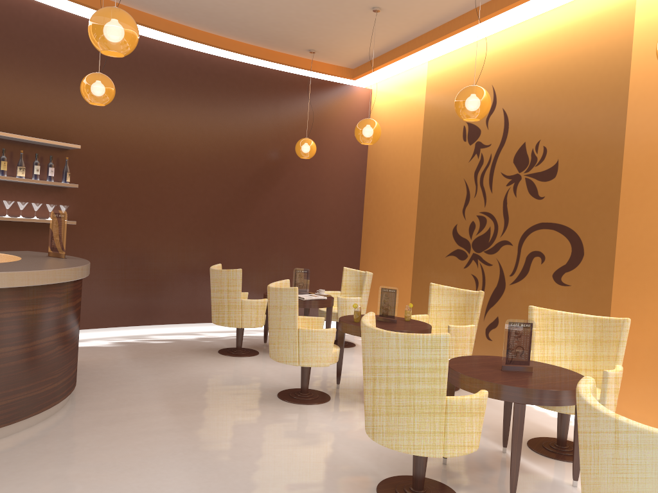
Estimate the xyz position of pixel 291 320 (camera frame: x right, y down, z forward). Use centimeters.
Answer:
(-31, 62, 474)

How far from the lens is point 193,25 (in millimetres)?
7289

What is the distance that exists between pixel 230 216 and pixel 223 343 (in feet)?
6.14

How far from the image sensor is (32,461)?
3.39 metres

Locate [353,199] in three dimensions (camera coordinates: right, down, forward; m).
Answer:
(0.38, -0.75, 8.99)

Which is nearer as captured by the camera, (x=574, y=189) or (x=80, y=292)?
(x=80, y=292)

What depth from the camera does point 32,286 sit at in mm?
3804

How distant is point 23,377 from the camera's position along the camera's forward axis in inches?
149

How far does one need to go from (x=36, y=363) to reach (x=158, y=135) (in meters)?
4.16

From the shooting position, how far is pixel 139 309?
7.39 metres

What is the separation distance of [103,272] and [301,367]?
3303 mm

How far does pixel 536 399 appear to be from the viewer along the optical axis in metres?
3.24

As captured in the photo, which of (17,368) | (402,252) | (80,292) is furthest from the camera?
(402,252)

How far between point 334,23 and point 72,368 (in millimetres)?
4823

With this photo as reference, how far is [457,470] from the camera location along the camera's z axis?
3.71 meters

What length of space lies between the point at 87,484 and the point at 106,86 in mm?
3421

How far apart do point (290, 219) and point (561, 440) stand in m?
5.25

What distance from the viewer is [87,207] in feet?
22.5

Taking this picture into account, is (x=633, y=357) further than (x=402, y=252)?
No

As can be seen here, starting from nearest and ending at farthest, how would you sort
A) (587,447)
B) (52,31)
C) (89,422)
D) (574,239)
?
1. (587,447)
2. (89,422)
3. (574,239)
4. (52,31)

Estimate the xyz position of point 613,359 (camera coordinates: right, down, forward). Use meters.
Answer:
(2.08, 0.83, 4.18)

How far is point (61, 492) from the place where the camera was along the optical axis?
305 centimetres

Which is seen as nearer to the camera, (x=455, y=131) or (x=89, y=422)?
(x=89, y=422)
